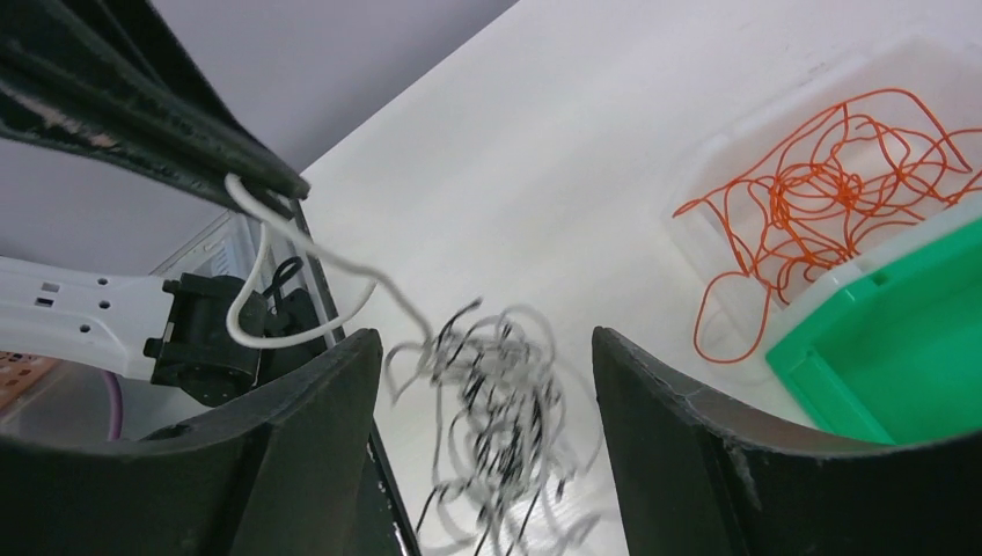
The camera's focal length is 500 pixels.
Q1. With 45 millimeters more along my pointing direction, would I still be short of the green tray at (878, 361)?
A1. Yes

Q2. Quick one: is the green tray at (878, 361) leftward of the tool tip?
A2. No

